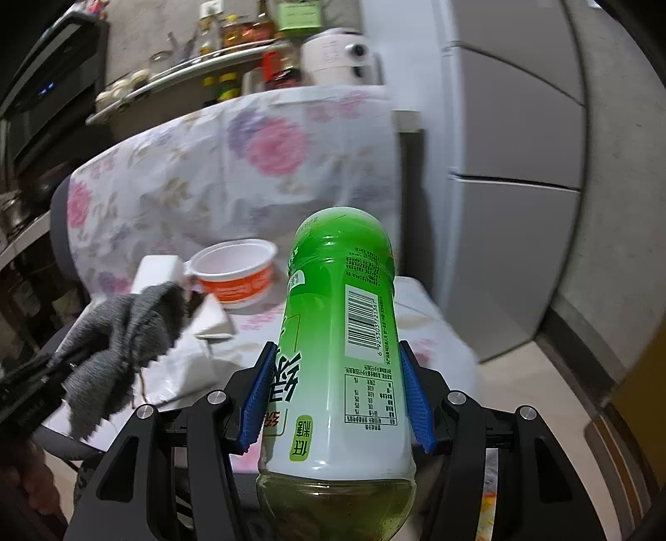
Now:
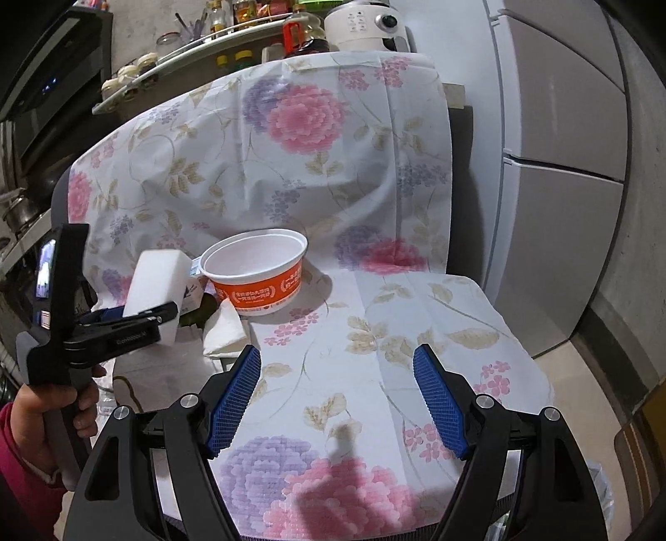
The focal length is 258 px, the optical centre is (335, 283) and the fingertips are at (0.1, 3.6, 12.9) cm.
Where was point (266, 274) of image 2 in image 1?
[242, 274]
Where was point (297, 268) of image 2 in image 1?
[268, 270]
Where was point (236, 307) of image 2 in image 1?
[218, 300]
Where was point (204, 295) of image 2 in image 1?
[192, 291]
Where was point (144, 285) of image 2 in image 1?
[145, 284]
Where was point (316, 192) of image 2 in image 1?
[285, 208]
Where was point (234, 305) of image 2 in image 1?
[217, 299]
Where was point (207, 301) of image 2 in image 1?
[195, 296]
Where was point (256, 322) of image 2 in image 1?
[234, 313]
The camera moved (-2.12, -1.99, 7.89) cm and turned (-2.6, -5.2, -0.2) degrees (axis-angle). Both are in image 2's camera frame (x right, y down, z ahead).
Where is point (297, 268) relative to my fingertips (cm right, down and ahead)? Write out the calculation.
Match in image 1: (268, 270)
Lens distortion: small
Corrected for the turn = (268, 270) rotated by (2.6, 5.2, 0.2) degrees = (292, 258)
Shift in y = 258 − 268 = -10 px
Pixels from centre = 258 − 283 = -25 px
Depth = (focal length × move down − pixels from centre × move ahead) ÷ shift = (258 × (-1.99) − (-25) × 7.89) ÷ (-10) = (-513.42 − (-197.25)) ÷ (-10) = -316.17 ÷ (-10) = 31.6 cm
Right of the camera = (x − centre x) × depth ÷ focal length = (297 − 335) × 31.6 ÷ 258 = -4.7 cm
Down from the camera = (y − centre y) × depth ÷ focal length = (268 − 283) × 31.6 ÷ 258 = -1.8 cm
From the fingertips = (right, down, depth) − fingertips = (-4.7, -1.8, 31.6) − (0.1, 3.6, 12.9) = (-4.8, -5.4, 18.7) cm
Between the fingers? no
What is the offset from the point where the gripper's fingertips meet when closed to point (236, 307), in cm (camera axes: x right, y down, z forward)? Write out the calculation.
Match in image 1: (218, 300)
Lens distortion: small
Corrected for the turn = (218, 300) rotated by (2.6, 5.2, 0.2) degrees = (245, 288)
Shift in y = 288 − 307 = -19 px
Pixels from centre = 288 − 283 = 5 px
Depth = (focal length × move down − pixels from centre × move ahead) ÷ shift = (258 × (-1.99) − 5 × 7.89) ÷ (-19) = (-513.42 − 39.45) ÷ (-19) = -552.87 ÷ (-19) = 29.1 cm
Right of the camera ≈ -11.8 cm
Down from the camera ≈ 2.8 cm
From the fingertips = (right, down, depth) − fingertips = (-11.8, 2.8, 29.1) − (0.1, 3.6, 12.9) = (-11.9, -0.8, 16.2) cm
Between the fingers? no
